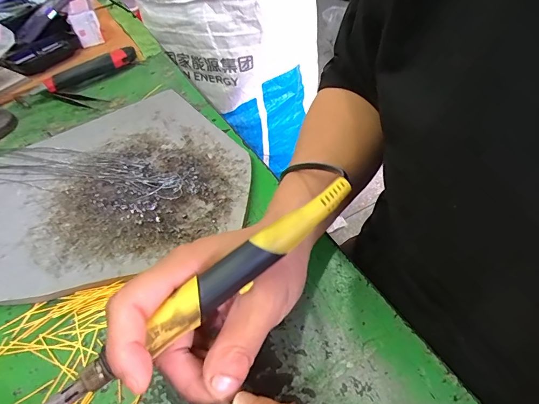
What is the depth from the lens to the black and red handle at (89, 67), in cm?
52.9
